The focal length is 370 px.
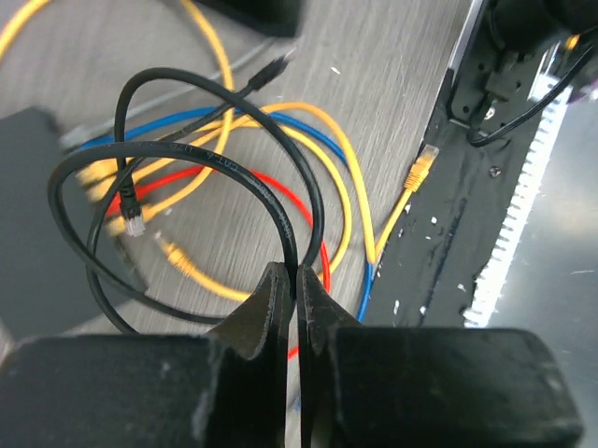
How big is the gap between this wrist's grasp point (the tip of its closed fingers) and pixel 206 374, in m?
0.116

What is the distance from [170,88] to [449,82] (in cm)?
24.5

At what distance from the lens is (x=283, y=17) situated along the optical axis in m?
0.301

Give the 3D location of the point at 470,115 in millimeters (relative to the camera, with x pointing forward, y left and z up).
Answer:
(330, -155, 100)

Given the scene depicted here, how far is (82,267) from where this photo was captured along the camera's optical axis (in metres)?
0.272

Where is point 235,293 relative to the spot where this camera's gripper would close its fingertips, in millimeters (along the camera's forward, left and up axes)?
(163, 51, -39)

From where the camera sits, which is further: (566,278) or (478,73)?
(566,278)

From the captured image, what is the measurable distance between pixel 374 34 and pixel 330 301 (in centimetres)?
29.2

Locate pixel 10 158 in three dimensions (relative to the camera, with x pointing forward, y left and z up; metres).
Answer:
(0.257, 0.205, 0.048)

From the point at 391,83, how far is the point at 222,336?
305 mm

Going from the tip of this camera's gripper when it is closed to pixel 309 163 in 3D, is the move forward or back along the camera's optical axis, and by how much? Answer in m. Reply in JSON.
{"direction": "forward", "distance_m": 0.169}

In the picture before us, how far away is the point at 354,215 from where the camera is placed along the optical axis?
330 mm

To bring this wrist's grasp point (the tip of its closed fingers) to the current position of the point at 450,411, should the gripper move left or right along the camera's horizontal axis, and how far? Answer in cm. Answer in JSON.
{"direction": "right", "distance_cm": 1.6}

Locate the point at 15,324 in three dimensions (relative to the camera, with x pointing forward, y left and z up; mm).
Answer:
(269, 211, -73)

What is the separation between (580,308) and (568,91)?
221 mm

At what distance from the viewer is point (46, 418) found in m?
0.029

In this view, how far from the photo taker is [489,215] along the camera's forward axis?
0.348 m

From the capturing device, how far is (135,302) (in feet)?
1.003

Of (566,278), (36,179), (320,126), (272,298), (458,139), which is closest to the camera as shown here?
(272,298)

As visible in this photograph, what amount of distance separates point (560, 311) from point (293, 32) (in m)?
0.378

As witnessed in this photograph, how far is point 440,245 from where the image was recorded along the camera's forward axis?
13.59 inches

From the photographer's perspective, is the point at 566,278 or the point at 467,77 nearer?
the point at 467,77

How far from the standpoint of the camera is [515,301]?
0.366m

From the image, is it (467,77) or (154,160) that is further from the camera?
(467,77)

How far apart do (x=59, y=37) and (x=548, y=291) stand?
49.6 centimetres

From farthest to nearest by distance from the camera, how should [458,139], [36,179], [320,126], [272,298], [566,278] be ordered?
[566,278] > [458,139] > [320,126] > [36,179] > [272,298]

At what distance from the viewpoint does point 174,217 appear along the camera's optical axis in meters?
0.304
